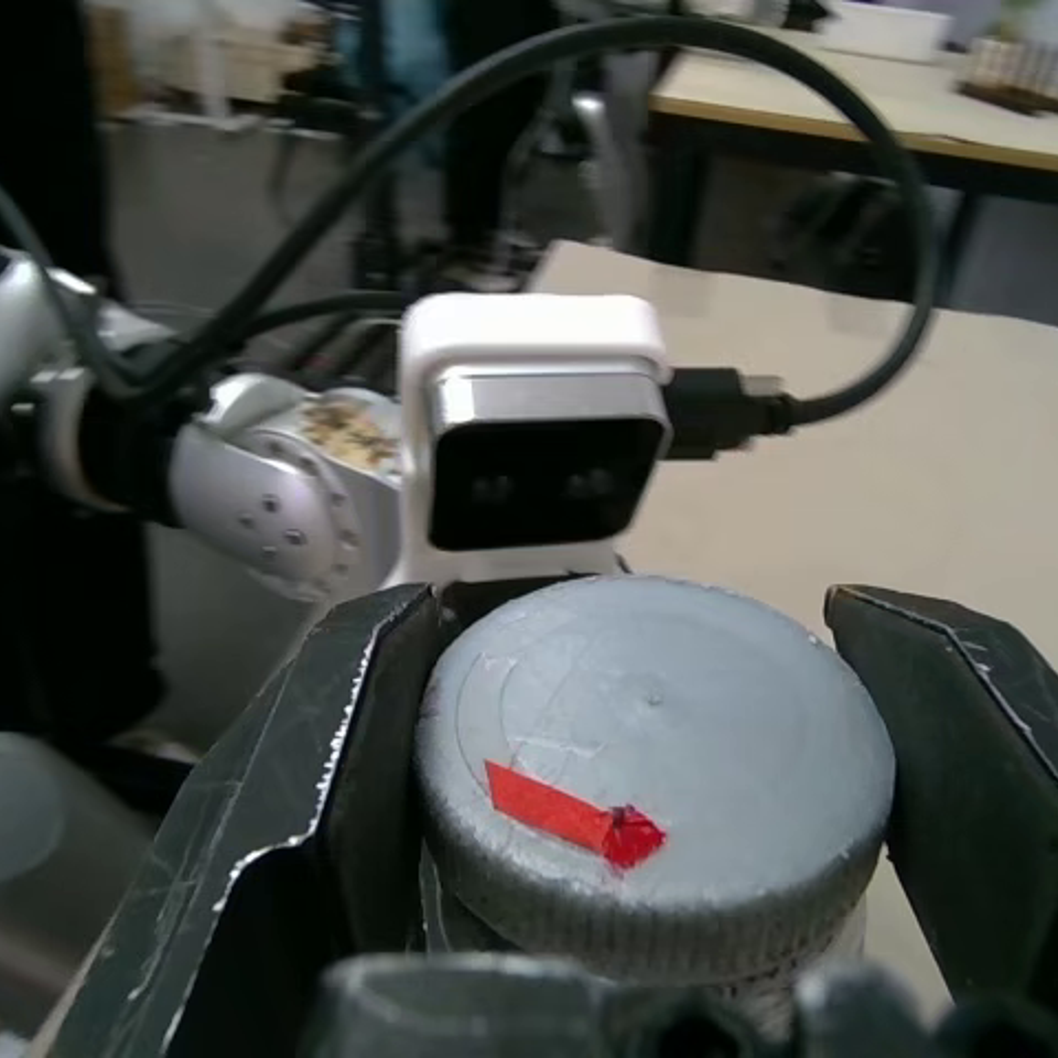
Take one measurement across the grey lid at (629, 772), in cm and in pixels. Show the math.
True size ≈ 4.3 cm
Endpoints: (422, 709), (879, 849)
Size in pixels = √((879 - 422)² + (849 - 709)²) = 478 px
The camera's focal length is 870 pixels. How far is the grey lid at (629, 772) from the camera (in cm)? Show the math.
Distance from the camera = focal length · true size / size in pixels = 870 · 4.3 / 478 = 7.8 cm
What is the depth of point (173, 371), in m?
0.236
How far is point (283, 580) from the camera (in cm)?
27.0
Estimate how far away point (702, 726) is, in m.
0.081
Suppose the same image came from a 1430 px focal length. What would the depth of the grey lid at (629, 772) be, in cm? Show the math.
Distance from the camera = focal length · true size / size in pixels = 1430 · 4.3 / 478 = 12.9 cm
